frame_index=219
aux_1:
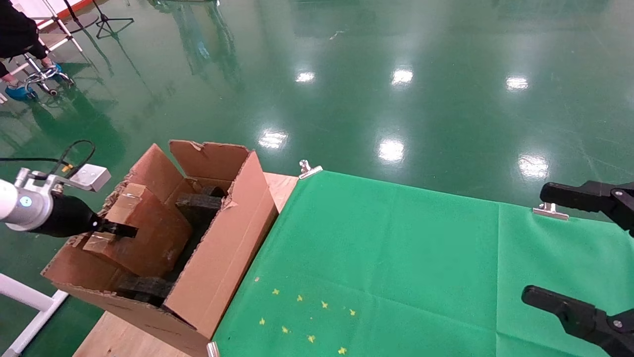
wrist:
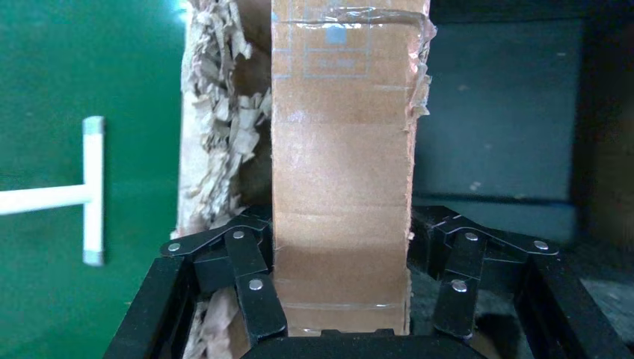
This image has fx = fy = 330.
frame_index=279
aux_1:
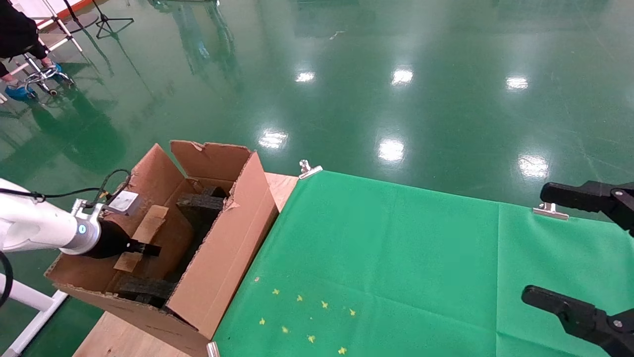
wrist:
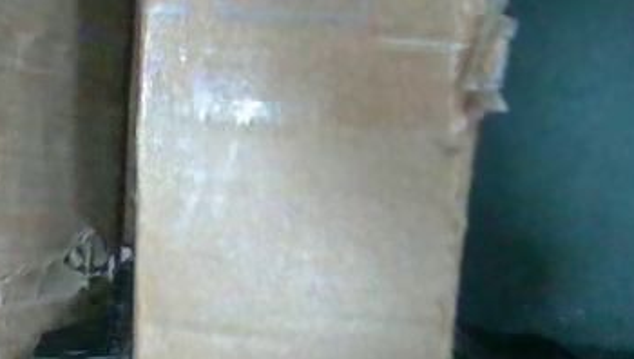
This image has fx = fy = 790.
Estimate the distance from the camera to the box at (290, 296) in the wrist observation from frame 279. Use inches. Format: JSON {"result_in": 4.7}
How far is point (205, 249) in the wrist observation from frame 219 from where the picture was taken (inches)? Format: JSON {"result_in": 4.6}
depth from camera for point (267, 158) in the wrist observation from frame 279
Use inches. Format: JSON {"result_in": 4.7}
